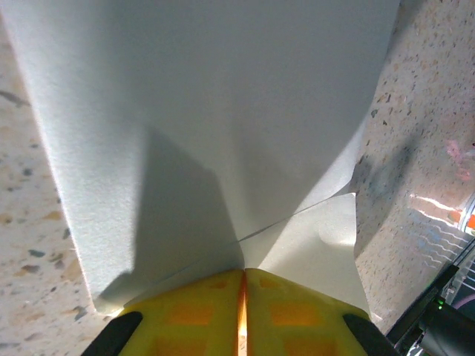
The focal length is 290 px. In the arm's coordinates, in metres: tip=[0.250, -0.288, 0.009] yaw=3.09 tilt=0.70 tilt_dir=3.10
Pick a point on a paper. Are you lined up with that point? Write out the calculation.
Paper: pixel (223, 112)
Going straight down, the gripper lands at: (240, 282)
Offset right in the picture ≈ -0.005 m
Offset up in the picture ≈ 0.057 m
Picture right, in the arm's axes = (cos(yaw), sin(yaw)) = (cos(3.09), sin(3.09)) = (-0.999, 0.052)
Picture up, in the arm's axes = (-sin(yaw), cos(yaw)) = (-0.052, -0.999)
Move = offset right × picture right + offset up × picture up = -0.005 × (-0.999, 0.052) + 0.057 × (-0.052, -0.999) = (0.002, -0.057) m
Target = tip + move = (0.250, -0.288) + (0.002, -0.057) = (0.252, -0.345) m
Length of the move = √(0.002² + (-0.057)²) = 0.057 m
Lined up (within 0.02 m)? 0.057 ≥ 0.02, so no
